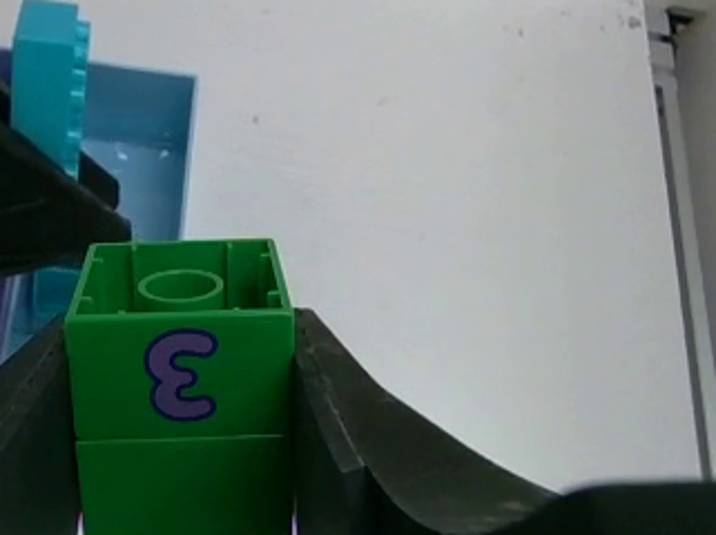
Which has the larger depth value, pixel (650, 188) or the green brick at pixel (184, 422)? Pixel (650, 188), I'd say.
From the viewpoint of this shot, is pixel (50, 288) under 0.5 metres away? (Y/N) Y
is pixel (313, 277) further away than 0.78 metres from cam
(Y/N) N
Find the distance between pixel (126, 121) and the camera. Close to 0.471 metres.
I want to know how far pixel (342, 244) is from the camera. It's 0.511 metres away.
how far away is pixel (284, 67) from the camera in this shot 0.548 metres.
